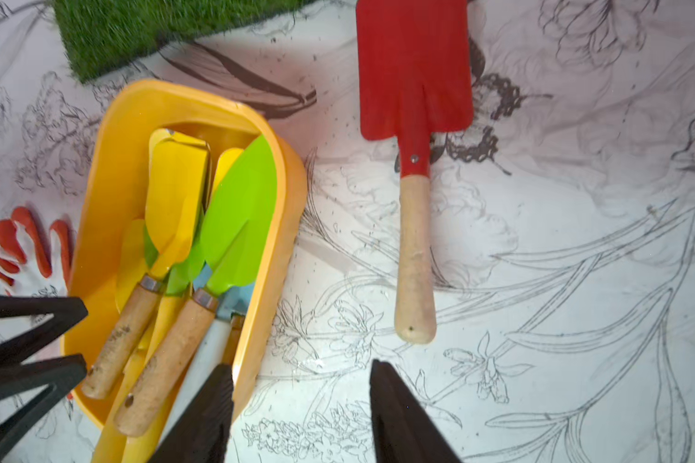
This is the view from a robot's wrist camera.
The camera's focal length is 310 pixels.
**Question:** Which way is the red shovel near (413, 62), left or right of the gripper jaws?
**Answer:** Hmm, right.

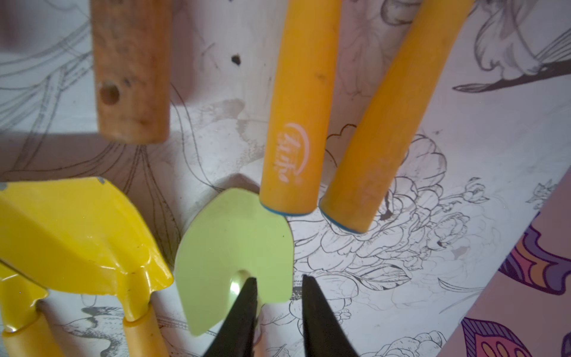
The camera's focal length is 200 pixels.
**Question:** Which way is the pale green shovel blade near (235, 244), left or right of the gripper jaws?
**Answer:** Hmm, left.

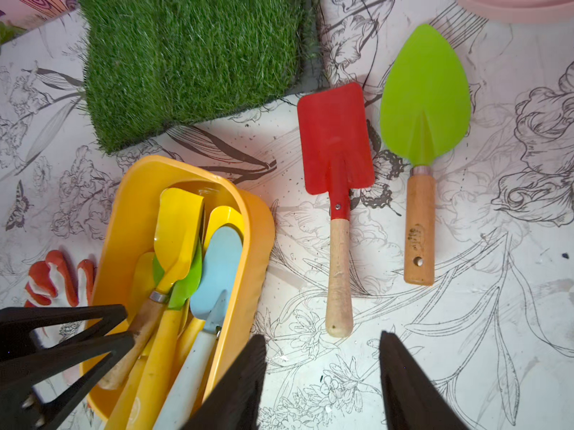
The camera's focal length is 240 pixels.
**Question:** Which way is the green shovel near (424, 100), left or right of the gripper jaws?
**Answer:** Hmm, right.

